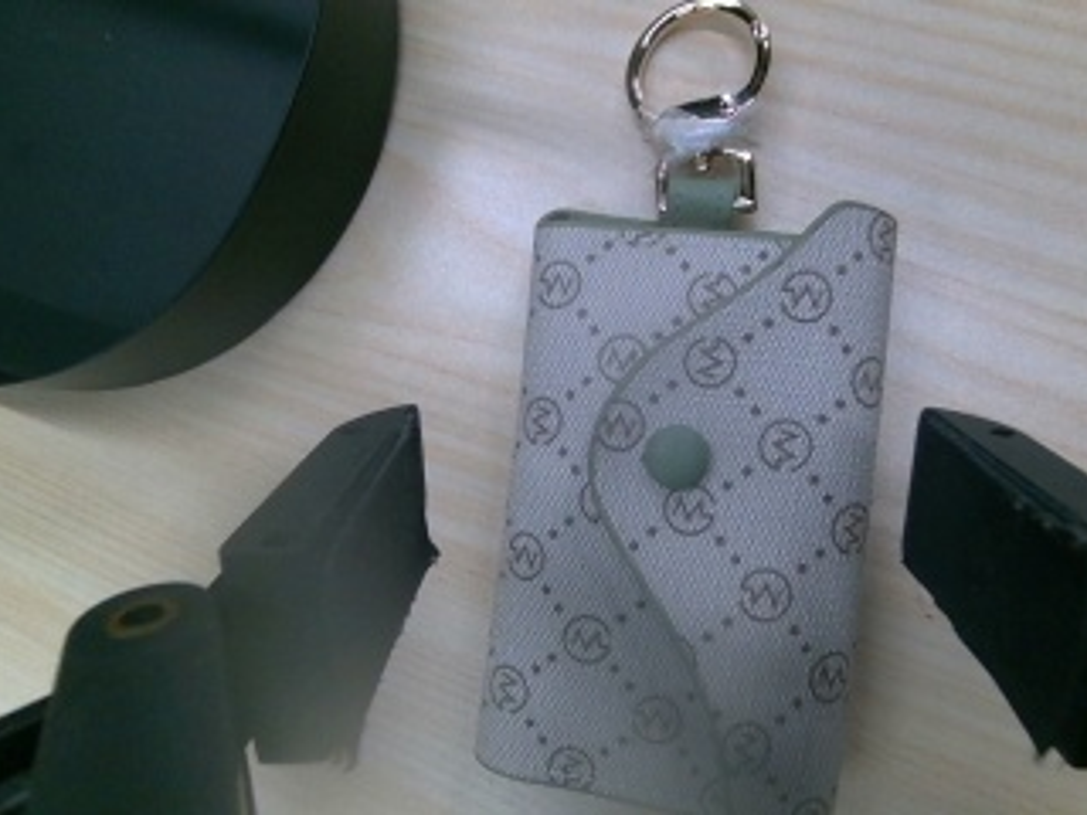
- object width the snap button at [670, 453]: 0.011 meters
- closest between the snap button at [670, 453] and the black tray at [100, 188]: The snap button
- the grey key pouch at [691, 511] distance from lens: 0.120 meters
